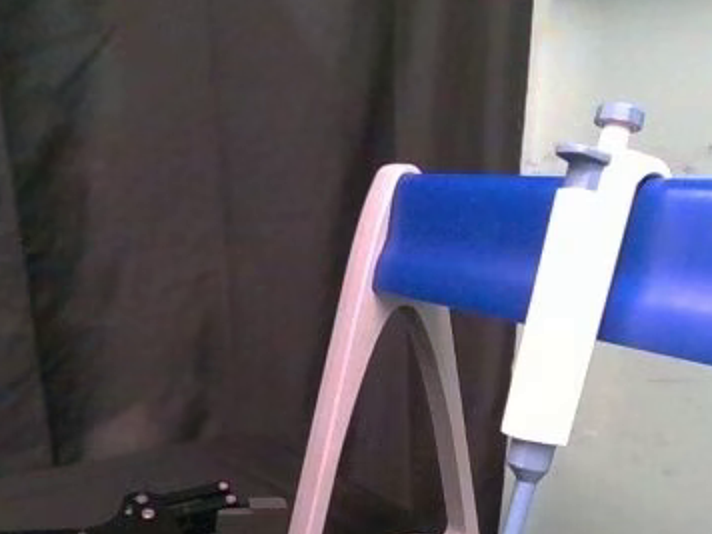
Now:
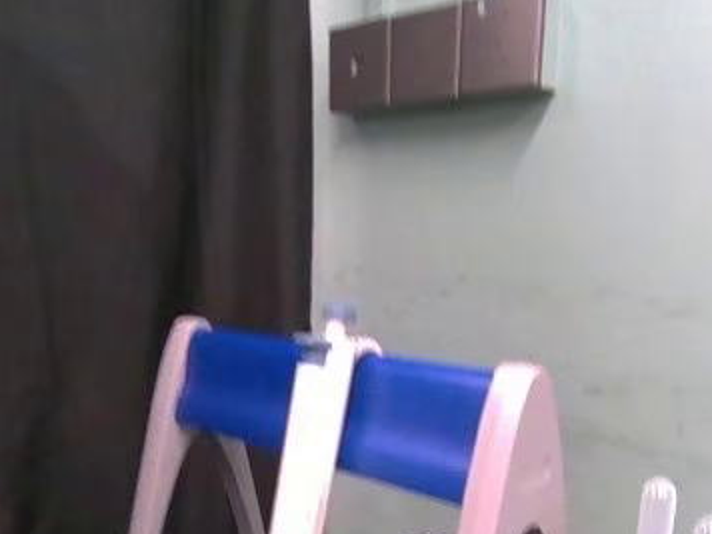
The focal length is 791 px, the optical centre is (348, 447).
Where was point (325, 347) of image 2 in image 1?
[600, 160]
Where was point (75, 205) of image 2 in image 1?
[258, 65]
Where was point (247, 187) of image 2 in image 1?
[451, 45]
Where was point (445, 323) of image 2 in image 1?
hidden
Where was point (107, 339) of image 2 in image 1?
[287, 223]
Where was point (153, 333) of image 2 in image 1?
[336, 216]
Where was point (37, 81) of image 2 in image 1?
out of view
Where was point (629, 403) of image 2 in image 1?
out of view
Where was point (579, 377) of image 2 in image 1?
out of view
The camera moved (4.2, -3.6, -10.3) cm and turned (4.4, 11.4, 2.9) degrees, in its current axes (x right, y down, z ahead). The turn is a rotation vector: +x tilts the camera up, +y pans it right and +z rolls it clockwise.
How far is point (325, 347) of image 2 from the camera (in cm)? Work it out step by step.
In image 1: (600, 160)
Lens distortion: small
Without the rotation = (600, 160) rotated by (-4.4, -11.4, -2.9) degrees = (419, 229)
Disparity in y = 229 − 347 = -118 px
Pixels from centre = 229 − 447 = -218 px
Depth = (focal length × move down − pixels from centre × move ahead) ÷ disparity = (791 × (-3.6) − (-218) × (-10.3)) ÷ (-118) = (-2847.6 − 2245.4) ÷ (-118) = -5093 ÷ (-118) = 43.2 cm
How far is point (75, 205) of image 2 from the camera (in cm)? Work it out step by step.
In image 1: (258, 65)
Lens distortion: small
Without the rotation = (258, 65) rotated by (-4.4, -11.4, -2.9) degrees = (80, 131)
Disparity in y = 131 − 205 = -74 px
Pixels from centre = 131 − 447 = -316 px
Depth = (focal length × move down − pixels from centre × move ahead) ÷ disparity = (791 × (-3.6) − (-316) × (-10.3)) ÷ (-74) = (-2847.6 − 3254.8) ÷ (-74) = -6102.4 ÷ (-74) = 82.5 cm
